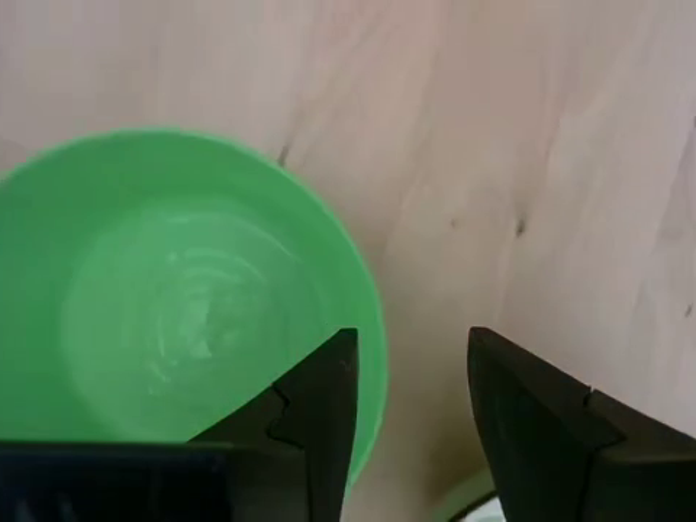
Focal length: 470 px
the spot at [540, 41] depth value (cm) ... 16
the spot at [129, 395] depth value (cm) ... 16
the spot at [305, 316] depth value (cm) ... 17
the spot at [692, 61] depth value (cm) ... 17
the spot at [495, 395] depth value (cm) ... 8
the spot at [444, 302] depth value (cm) ... 17
